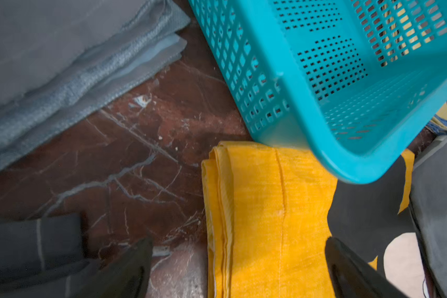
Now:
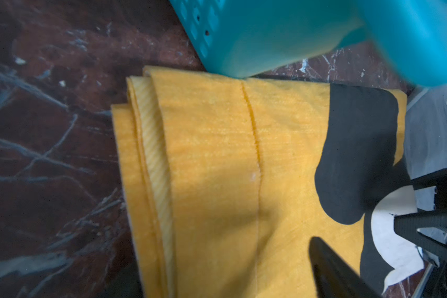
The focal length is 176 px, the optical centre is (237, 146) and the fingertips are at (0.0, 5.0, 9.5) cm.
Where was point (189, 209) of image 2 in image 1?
[242, 228]
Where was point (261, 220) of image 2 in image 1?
[283, 243]
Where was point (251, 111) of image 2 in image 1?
[281, 169]
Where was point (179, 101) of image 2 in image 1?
[241, 165]
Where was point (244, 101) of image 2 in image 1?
[276, 162]
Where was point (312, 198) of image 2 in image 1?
[325, 235]
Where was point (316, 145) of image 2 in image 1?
[327, 193]
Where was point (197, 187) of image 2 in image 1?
[247, 216]
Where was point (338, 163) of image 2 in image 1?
[349, 209]
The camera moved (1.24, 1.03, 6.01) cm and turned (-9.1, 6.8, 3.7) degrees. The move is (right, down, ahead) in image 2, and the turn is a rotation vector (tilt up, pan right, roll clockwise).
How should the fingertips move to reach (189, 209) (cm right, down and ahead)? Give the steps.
In image 1: (242, 228)
Lens distortion: small
Without the rotation = (242, 228) rotated by (9.1, -6.8, -3.7) degrees = (225, 196)
Shift in x = 225 - 189 = 36 px
Pixels from centre = 225 - 237 = -12 px
Depth = (focal length * move right - pixels from centre * move ahead) / shift = (176 * 1.24 - (-12) * 6.01) / 36 = (218.24 - (-72.12)) / 36 = 290.36 / 36 = 8.1 cm
Right of the camera ~ -2.2 cm
Down from the camera ~ 2.7 cm
Offset = (right, down, depth) - fingertips = (-2.2, 2.7, 8.1) - (0.0, 5.0, 9.5) = (-2.2, -2.3, -1.4) cm
Between the fingers? no
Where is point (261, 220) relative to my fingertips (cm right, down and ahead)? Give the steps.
In image 1: (283, 243)
Lens distortion: small, but non-square pixels can throw off triangulation
Depth ~ 10.3 cm
Right of the camera ~ 1.4 cm
Down from the camera ~ 4.0 cm
Offset = (right, down, depth) - fingertips = (1.4, 4.0, 10.3) - (0.0, 5.0, 9.5) = (1.4, -1.0, 0.8) cm
Between the fingers? maybe
